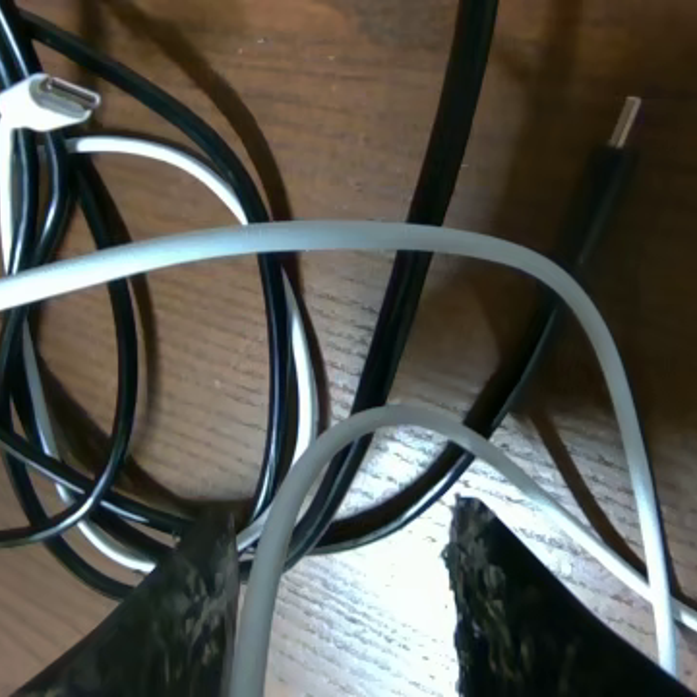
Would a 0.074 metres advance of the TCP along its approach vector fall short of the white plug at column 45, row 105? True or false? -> false
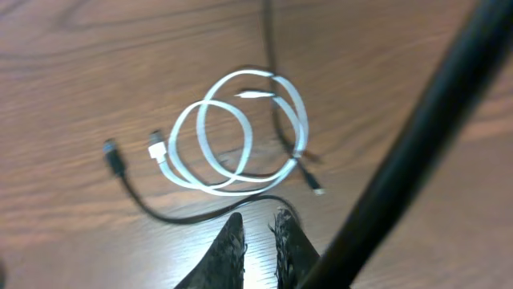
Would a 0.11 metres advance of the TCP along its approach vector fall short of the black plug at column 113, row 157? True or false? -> true
